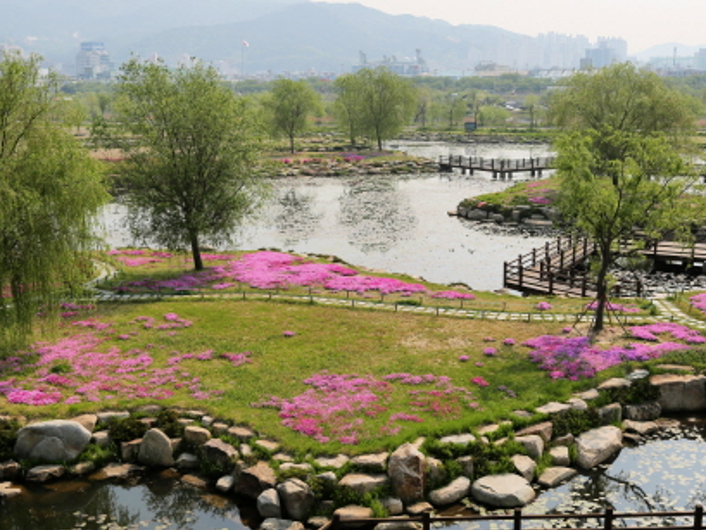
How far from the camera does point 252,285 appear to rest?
46.3 meters

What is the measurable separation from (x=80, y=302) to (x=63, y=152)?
10.4 metres

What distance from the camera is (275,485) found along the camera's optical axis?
24.8 metres

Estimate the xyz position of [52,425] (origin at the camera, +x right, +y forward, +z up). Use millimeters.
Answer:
(-10812, 28092, -5789)

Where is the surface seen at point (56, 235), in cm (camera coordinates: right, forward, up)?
(-1263, 3371, 122)

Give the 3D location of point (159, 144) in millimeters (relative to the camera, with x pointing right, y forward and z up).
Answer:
(-11672, 48133, 7250)

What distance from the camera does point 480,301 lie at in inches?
1700

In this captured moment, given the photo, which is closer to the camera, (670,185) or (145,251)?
(670,185)

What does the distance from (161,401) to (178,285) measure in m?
16.7

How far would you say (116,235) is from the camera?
243 feet

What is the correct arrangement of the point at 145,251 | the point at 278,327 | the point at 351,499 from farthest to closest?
the point at 145,251
the point at 278,327
the point at 351,499

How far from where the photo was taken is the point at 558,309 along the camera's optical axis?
41.3 metres

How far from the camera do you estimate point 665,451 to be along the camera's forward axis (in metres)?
28.6

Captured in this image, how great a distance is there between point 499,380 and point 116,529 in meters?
15.7

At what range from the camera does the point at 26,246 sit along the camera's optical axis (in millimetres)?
32652

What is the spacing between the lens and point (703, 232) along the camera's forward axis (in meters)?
65.4

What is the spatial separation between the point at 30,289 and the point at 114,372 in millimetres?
5125

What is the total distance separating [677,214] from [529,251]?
32.0 meters

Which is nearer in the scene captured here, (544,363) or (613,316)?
(544,363)

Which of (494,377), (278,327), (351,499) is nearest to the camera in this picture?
(351,499)

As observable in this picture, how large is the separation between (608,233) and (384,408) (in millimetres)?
14507

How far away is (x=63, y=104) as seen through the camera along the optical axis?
35514mm
